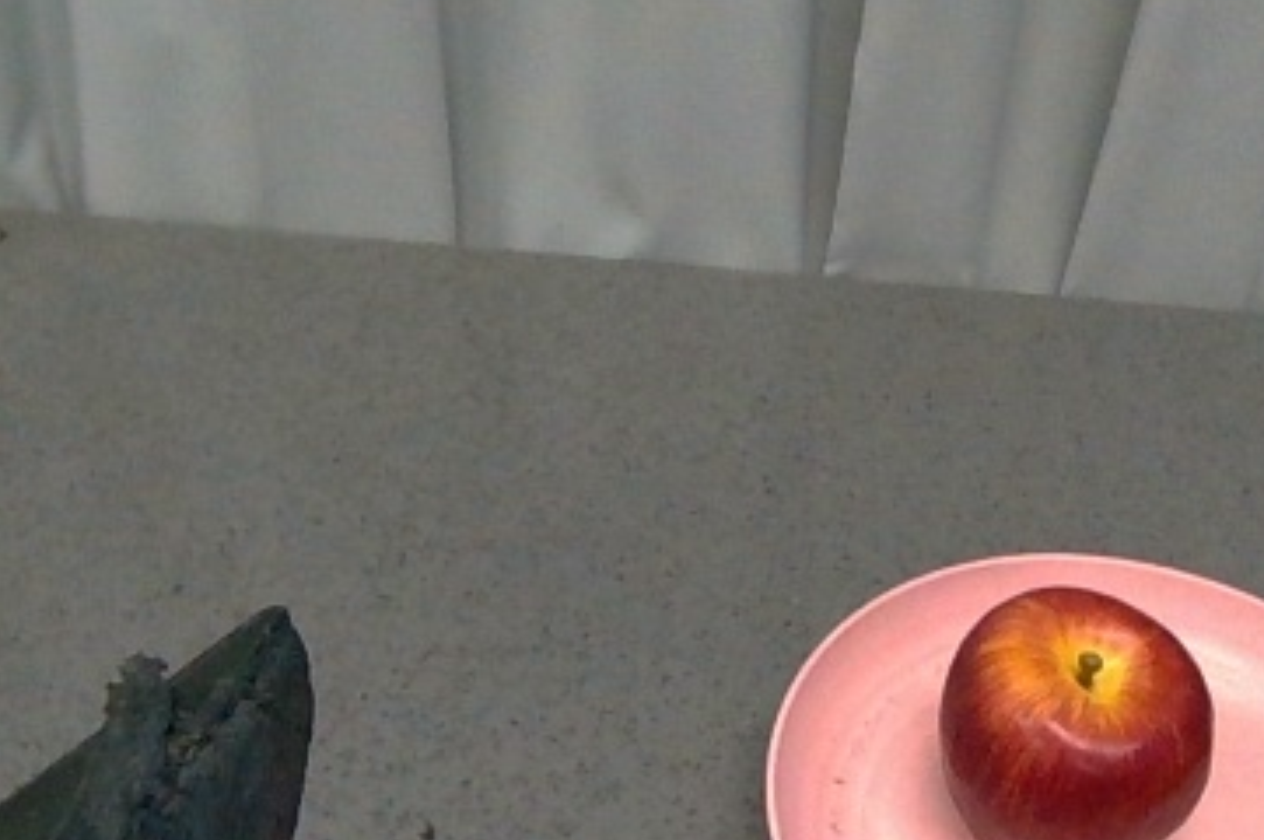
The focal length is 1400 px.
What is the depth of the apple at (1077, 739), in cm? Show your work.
Physical size: about 7.8 cm
Opposite edges: (952, 664), (1192, 808)
Size in pixels = sqrt((1192 - 952)^2 + (808 - 664)^2) = 280 px
Depth = focal length * physical size / size in pixels = 1400 * 7.8 / 280 = 39.0 cm
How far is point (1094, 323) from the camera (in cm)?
72.5
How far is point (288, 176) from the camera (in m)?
0.757
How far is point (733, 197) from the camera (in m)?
0.741
